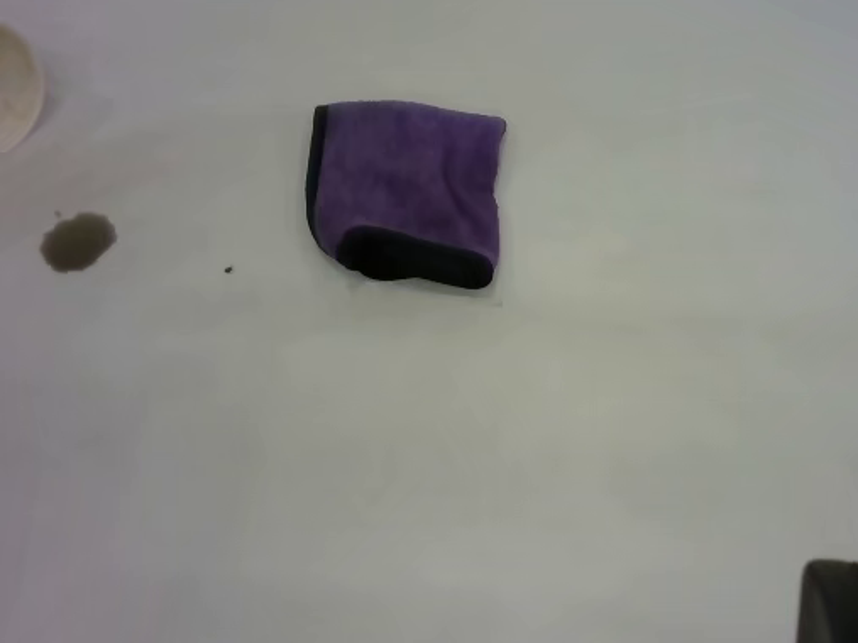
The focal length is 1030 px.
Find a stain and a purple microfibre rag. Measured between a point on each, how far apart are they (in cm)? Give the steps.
Stain: at (80, 239), depth ~ 57.6 cm
Purple microfibre rag: at (400, 198), depth ~ 58.4 cm
Gap across the image ~ 17.8 cm
Depth gap = 58.4 - 57.6 = 0.8 cm
Straight-line distance = sqrt(gap across the image**2 + depth gap**2) = sqrt(17.8**2 + 0.8**2) = 17.8 cm
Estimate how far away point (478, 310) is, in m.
0.553
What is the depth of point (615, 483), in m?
0.503
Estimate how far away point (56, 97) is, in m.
0.630
